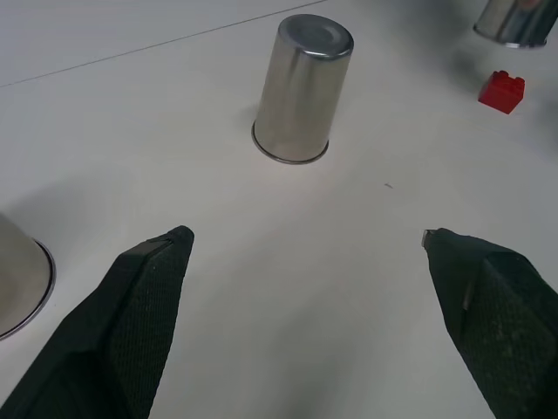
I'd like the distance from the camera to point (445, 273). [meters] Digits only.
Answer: 0.087
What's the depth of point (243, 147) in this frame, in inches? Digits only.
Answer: 10.0
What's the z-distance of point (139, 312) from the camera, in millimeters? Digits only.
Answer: 66
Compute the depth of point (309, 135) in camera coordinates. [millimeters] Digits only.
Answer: 239
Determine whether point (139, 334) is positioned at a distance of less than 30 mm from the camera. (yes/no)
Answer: no
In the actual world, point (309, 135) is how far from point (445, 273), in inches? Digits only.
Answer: 6.6
